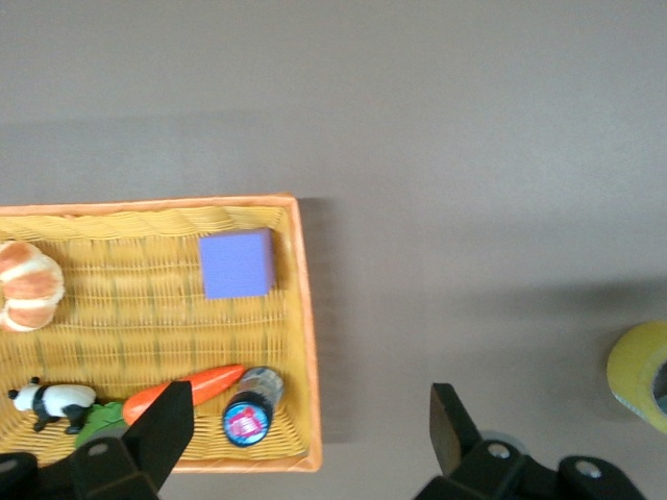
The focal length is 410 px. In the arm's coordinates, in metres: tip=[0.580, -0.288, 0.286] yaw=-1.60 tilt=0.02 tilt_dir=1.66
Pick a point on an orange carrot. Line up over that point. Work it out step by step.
Orange carrot: pixel (213, 382)
Going straight down, the gripper lands at: (334, 286)
Error right in the image ≈ -0.135 m
Error up in the image ≈ -0.101 m
Image right, in the arm's axes = (cos(yaw), sin(yaw)) = (cos(-1.60), sin(-1.60)) = (-0.029, -1.000)
Image up, in the arm's axes = (-sin(yaw), cos(yaw)) = (1.000, -0.029)
Move = error right · image right + error up · image up = -0.135 · (-0.029, -1.000) + (-0.101) · (1.000, -0.029) = (-0.097, 0.138) m
Target = tip + move = (0.580, -0.288) + (-0.097, 0.138) = (0.483, -0.150) m
Length of the move = √((-0.097)² + 0.138²) = 0.169 m
Lined up before moving (within 0.02 m)? 0.169 ≥ 0.02, so no
